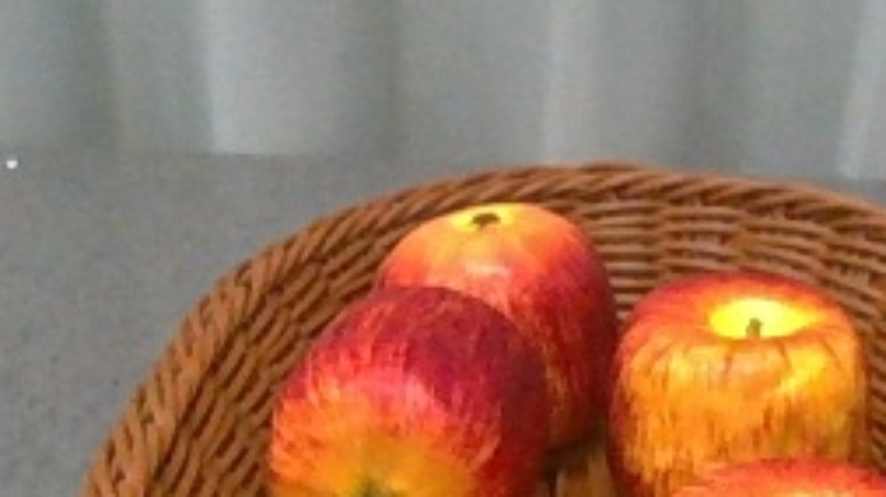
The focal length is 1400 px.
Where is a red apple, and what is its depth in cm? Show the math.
Pixel: (411, 414)
Opposite edges: (271, 442), (541, 442)
Span in pixels = 541 - 271 = 270 px
Physical span ≈ 6.3 cm
Depth = focal length · physical span / span in pixels = 1400 · 6.3 / 270 = 32.7 cm
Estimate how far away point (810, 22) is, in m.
0.657
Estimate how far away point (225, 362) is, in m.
0.355
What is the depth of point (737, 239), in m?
0.448
